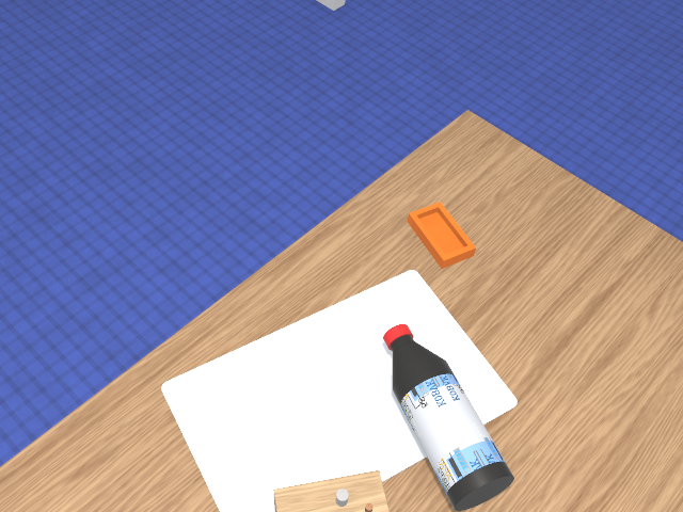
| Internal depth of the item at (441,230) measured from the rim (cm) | 1 |
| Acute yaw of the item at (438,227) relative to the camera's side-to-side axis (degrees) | 63 |
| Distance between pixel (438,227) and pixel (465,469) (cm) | 34 |
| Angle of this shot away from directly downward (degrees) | 38 |
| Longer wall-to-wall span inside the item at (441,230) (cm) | 7 |
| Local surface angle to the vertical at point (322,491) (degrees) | 90 |
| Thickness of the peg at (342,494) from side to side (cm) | 1 |
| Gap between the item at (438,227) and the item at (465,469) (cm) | 12 |
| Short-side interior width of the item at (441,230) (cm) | 3 |
